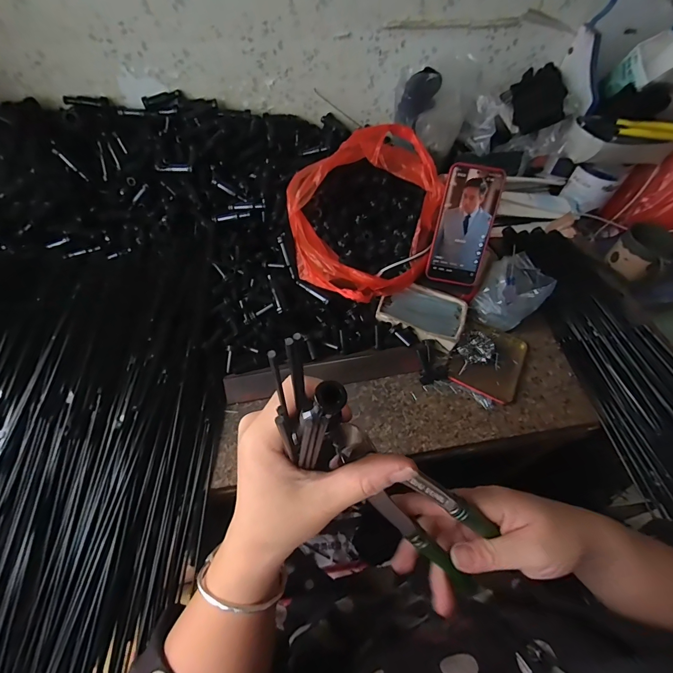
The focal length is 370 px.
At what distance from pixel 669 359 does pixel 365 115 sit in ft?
2.25

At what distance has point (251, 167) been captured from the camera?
2.151ft

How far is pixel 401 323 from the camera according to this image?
0.54 metres

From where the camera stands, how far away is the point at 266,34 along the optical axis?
61.9 centimetres

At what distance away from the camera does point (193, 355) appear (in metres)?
0.49

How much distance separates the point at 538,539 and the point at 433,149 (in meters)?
0.66

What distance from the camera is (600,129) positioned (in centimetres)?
70.0

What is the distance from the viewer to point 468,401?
51.9cm

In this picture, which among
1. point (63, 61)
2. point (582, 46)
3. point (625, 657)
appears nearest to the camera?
point (625, 657)

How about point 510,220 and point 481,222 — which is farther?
point 510,220

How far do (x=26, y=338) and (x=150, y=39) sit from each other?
1.696ft

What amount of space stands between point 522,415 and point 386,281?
0.27 meters

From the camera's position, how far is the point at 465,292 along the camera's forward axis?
0.57 m

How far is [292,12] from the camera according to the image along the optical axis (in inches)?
23.66

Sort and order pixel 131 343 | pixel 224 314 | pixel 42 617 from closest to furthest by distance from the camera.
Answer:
pixel 42 617 < pixel 131 343 < pixel 224 314

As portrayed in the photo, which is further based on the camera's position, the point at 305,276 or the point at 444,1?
the point at 444,1

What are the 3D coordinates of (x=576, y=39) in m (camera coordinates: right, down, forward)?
(0.458, -0.566, 0.698)

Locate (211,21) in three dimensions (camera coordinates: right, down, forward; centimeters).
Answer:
(-20.3, -51.1, 59.4)

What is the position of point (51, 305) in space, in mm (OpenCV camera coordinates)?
(-370, -41, 476)

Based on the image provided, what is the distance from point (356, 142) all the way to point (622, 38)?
605 millimetres

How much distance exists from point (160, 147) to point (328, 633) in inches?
28.63

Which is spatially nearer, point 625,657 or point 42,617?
point 625,657

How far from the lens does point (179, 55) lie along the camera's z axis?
2.046 feet
